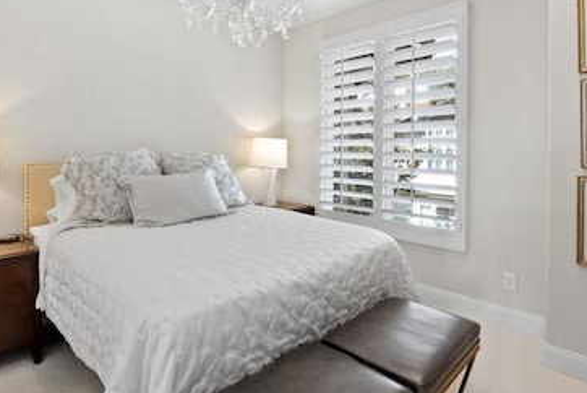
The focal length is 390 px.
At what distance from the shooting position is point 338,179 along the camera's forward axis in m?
3.90

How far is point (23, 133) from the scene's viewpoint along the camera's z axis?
2.76 m

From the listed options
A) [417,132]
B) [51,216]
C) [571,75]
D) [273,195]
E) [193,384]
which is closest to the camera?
[193,384]

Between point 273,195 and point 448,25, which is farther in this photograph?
point 273,195

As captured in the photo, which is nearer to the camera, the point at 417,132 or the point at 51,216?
the point at 51,216

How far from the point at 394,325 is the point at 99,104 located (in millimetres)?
2702

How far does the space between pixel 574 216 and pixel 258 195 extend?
2.85 m

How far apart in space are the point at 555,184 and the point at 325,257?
1.48 metres

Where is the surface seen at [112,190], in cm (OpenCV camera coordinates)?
(-119, -6, 263)

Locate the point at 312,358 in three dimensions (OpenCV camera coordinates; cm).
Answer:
(8, 60, 154)

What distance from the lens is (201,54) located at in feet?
11.9

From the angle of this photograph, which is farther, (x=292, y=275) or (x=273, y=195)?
(x=273, y=195)

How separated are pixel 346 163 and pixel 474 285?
1.54 m

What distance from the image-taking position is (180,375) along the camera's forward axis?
4.25 feet

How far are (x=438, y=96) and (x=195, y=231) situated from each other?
2139mm

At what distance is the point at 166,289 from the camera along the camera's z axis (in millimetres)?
1499

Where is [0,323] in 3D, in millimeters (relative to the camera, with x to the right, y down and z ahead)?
(-1610, 682, 2297)

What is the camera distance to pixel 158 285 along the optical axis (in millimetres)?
1544

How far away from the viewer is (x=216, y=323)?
1.39 metres

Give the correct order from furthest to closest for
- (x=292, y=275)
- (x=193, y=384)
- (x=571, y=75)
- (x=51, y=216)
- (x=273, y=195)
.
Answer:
(x=273, y=195), (x=51, y=216), (x=571, y=75), (x=292, y=275), (x=193, y=384)

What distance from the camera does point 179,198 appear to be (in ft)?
8.64

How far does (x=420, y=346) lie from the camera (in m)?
1.62

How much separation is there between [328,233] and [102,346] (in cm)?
125
